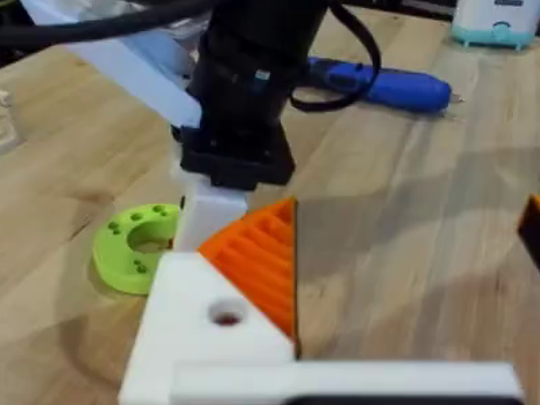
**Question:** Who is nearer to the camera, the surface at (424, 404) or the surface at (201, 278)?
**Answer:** The surface at (424, 404) is the nearer one.

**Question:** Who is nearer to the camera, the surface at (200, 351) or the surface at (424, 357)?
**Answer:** The surface at (200, 351) is the nearer one.

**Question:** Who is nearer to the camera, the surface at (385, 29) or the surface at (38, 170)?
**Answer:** The surface at (38, 170) is the nearer one.

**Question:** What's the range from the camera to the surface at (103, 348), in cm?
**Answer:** I'd estimate 33.2 centimetres.

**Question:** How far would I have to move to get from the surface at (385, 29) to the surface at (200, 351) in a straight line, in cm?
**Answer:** I get 83.2 centimetres.

